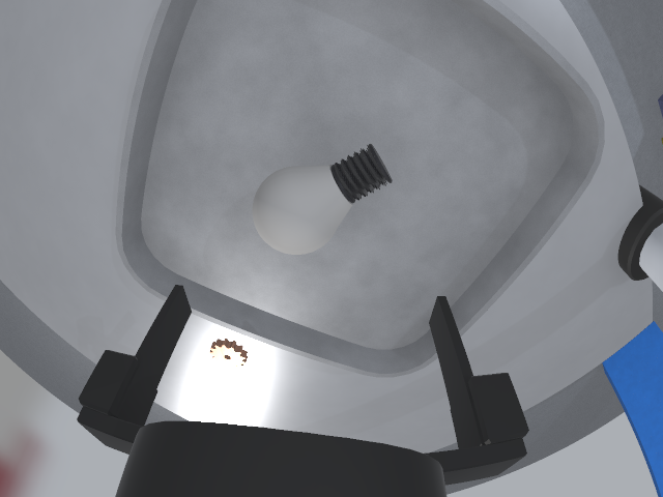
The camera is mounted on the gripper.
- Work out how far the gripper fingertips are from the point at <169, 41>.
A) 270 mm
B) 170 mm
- B) 170 mm
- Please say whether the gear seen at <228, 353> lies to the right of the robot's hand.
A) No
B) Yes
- A) No
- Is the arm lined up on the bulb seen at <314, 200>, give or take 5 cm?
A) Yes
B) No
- A) Yes
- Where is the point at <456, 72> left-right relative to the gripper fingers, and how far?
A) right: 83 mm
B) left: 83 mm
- A) right: 83 mm
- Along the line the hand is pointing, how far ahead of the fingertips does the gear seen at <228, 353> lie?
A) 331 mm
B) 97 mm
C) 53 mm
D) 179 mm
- B) 97 mm
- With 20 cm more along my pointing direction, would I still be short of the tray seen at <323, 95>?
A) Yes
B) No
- B) No
